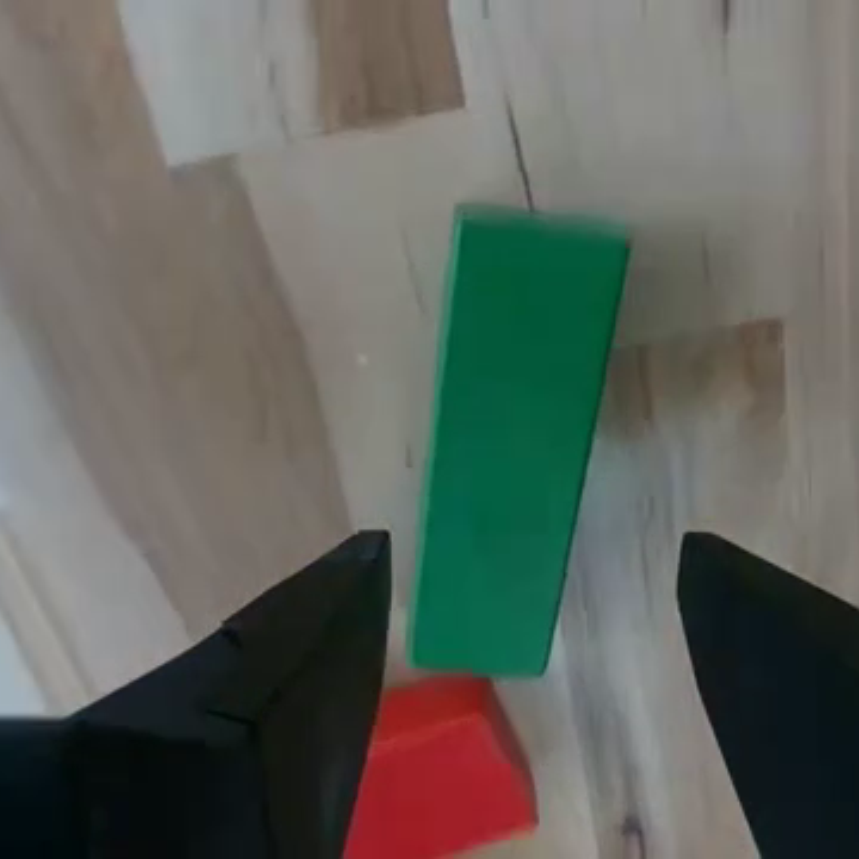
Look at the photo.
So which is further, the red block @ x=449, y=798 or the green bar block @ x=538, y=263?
the red block
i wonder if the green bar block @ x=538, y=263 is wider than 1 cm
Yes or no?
yes
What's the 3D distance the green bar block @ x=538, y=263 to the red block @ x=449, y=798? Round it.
roughly 10 cm
